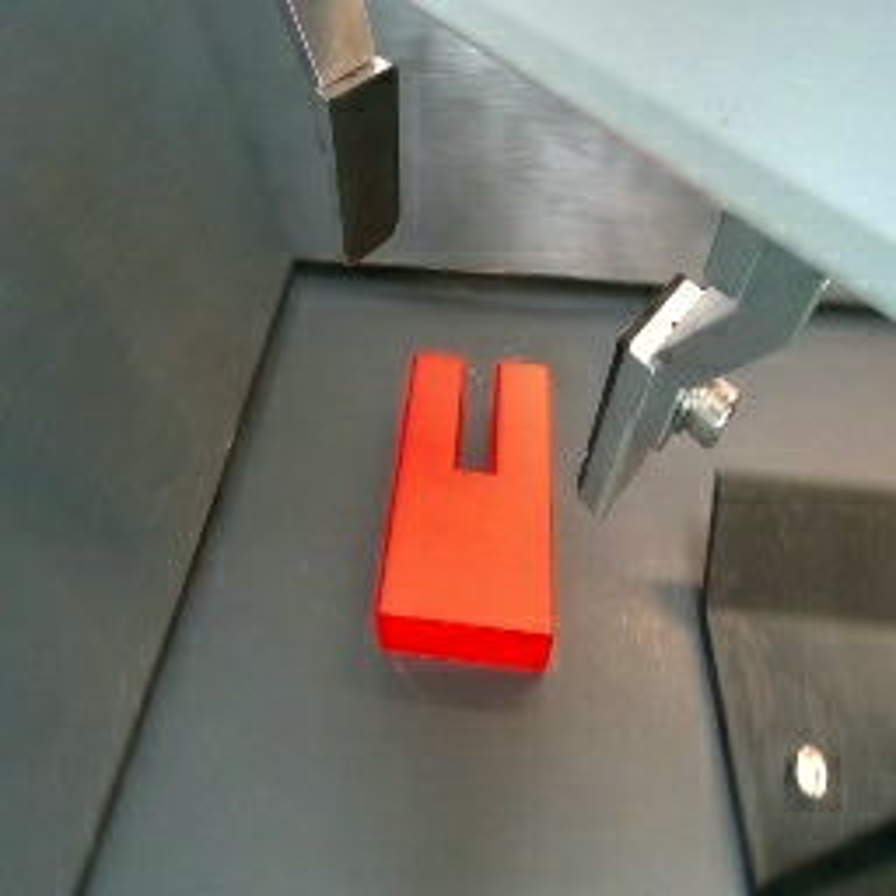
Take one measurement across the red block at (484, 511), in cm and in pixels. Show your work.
Physical size ~ 6.1 cm
Edge pixels: (393, 502), (549, 519)
Apparent size = sqrt((549 - 393)**2 + (519 - 502)**2) = 157 px
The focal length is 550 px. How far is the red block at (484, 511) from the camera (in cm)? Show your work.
Depth = focal length * physical size / apparent size = 550 * 6.1 / 157 = 21.4 cm
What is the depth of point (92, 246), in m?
0.22
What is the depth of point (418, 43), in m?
0.30
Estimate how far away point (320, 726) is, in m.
0.20
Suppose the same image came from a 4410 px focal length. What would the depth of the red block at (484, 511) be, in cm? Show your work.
Depth = focal length * physical size / apparent size = 4410 * 6.1 / 157 = 171.3 cm
